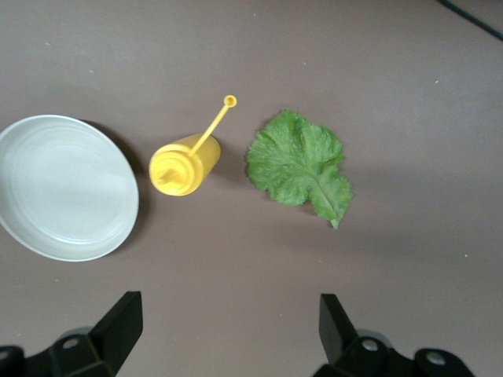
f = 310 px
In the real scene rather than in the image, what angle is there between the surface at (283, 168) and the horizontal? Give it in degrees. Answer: 5
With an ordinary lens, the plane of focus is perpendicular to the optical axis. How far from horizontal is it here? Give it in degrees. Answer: 14
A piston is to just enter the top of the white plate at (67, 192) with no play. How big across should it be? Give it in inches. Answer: 8
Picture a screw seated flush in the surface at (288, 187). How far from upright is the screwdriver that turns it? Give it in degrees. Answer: 34
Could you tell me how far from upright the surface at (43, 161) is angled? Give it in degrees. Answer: 86
